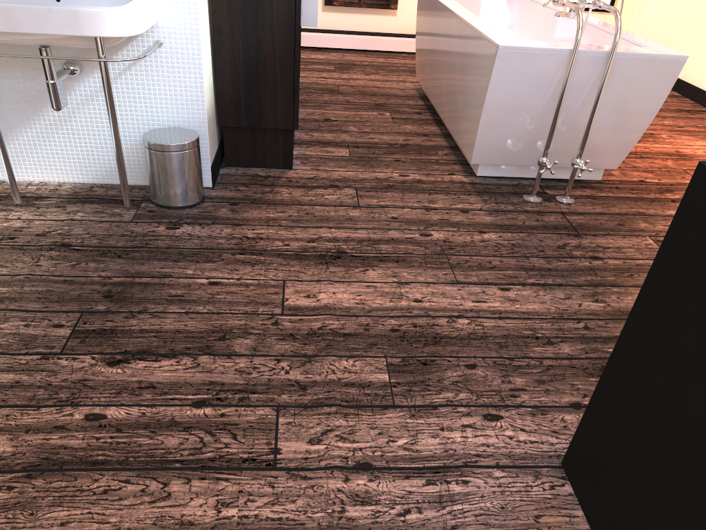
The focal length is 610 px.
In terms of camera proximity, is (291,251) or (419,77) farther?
(419,77)

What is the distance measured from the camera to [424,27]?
13.1ft

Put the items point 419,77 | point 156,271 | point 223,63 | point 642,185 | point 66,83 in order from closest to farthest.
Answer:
point 156,271 < point 66,83 < point 223,63 < point 642,185 < point 419,77

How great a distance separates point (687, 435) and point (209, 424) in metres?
1.04

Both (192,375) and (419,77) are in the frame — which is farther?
(419,77)

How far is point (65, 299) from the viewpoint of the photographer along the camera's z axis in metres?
1.91

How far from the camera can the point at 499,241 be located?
96.2 inches

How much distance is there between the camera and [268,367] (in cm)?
170

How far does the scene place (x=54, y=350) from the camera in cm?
170

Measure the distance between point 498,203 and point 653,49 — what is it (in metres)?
0.90

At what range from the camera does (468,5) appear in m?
4.27

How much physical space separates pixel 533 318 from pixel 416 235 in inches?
25.3

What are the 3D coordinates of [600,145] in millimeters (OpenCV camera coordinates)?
(1153, -672, 2851)

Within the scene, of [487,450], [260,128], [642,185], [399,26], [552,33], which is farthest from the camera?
[399,26]

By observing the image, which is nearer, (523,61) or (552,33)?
(523,61)

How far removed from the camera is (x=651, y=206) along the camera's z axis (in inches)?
112

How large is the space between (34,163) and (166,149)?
2.26 feet

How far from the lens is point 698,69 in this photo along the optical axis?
15.4ft

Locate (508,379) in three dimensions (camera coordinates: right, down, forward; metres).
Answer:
(0.44, 0.25, 1.72)

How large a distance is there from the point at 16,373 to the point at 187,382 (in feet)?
1.48

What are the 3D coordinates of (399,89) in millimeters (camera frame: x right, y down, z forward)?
(339, -1455, 4447)

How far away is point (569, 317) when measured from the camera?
2.01 meters

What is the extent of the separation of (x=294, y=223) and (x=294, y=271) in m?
0.38
